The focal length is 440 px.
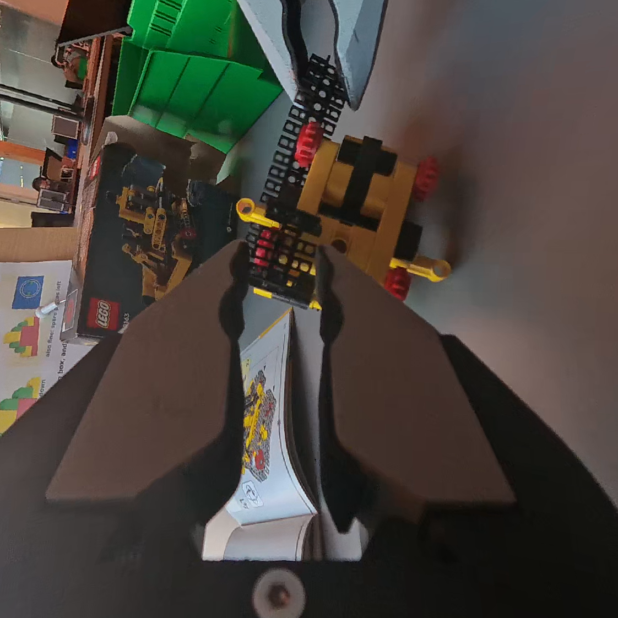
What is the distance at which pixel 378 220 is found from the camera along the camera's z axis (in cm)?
16.8

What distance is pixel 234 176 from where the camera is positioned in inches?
16.18

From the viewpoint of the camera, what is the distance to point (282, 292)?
6.18 inches

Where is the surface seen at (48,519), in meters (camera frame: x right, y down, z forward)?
(-0.036, 0.029, 0.061)

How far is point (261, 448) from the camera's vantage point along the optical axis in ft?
0.864

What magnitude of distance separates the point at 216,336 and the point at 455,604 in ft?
0.199

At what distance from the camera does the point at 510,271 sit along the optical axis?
15.7 centimetres

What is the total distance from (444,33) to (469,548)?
209 mm

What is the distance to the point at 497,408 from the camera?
8.1 cm

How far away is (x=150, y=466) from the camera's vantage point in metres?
0.068

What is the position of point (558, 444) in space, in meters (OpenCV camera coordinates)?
(0.040, 0.021, 0.075)

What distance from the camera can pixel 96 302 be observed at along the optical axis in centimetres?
29.2

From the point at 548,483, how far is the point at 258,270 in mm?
107

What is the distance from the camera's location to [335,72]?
18.8 cm

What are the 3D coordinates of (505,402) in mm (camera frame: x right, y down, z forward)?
(34, 16, 82)
